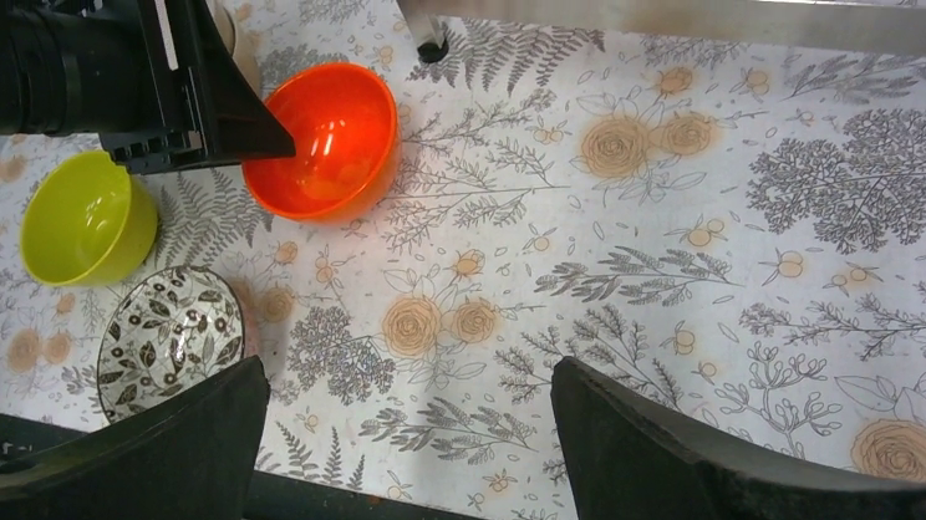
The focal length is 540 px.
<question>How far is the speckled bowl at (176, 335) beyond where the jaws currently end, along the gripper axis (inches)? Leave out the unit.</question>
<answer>6.0</answer>
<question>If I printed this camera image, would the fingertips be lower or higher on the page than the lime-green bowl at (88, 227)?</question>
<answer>Lower</answer>
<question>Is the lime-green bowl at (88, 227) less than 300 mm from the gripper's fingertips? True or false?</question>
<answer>False</answer>
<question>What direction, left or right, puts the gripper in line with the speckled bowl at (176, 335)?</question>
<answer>left</answer>
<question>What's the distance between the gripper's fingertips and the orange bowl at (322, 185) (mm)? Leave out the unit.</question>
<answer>258</answer>
